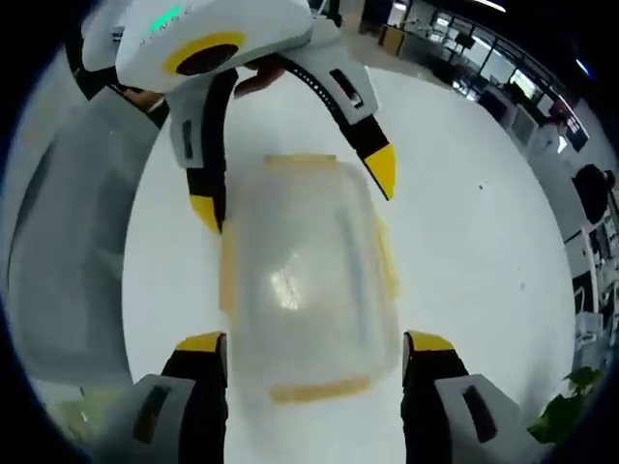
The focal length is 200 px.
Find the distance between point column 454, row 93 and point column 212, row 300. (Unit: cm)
101.0
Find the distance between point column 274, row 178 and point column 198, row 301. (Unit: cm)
16.3
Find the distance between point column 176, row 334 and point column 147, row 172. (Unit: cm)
24.6
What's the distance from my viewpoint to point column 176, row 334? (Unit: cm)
15.9
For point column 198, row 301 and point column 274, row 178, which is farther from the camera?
point column 274, row 178
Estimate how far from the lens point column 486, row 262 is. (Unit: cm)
22.7
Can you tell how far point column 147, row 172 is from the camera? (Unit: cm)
23.1
